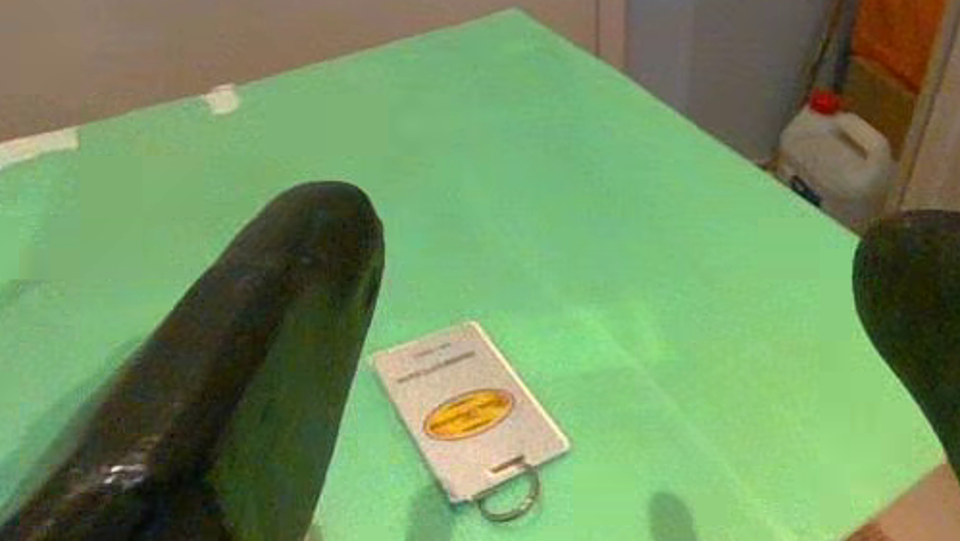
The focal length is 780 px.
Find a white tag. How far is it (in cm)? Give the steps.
Position in the image: (466, 412)
Endpoints: (413, 436), (516, 376)
Apparent span = sqrt((516 - 413)^2 + (436 - 376)^2) = 119 px
Real span ≈ 4.6 cm
Distance from the camera = focal length * real span / apparent span = 780 * 4.6 / 119 = 30.2 cm
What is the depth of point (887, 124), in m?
0.944
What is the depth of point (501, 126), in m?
0.483
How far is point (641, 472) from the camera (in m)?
0.278
